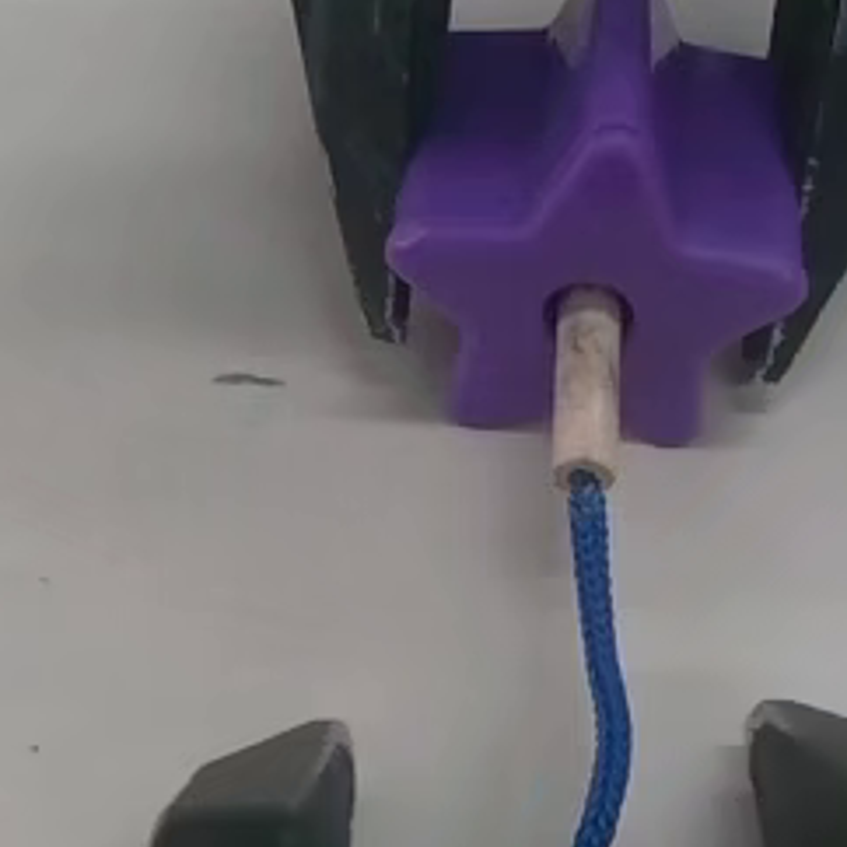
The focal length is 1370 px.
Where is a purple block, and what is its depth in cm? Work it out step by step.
Location: (596, 187)
Edges: (408, 167), (798, 206)
Size in the image = sqrt((798 - 408)**2 + (206 - 167)**2) = 392 px
Real size ~ 3.2 cm
Distance = focal length * real size / size in the image = 1370 * 3.2 / 392 = 11.2 cm
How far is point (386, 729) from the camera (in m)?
0.107
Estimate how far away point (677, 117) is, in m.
0.116
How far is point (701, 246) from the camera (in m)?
0.108
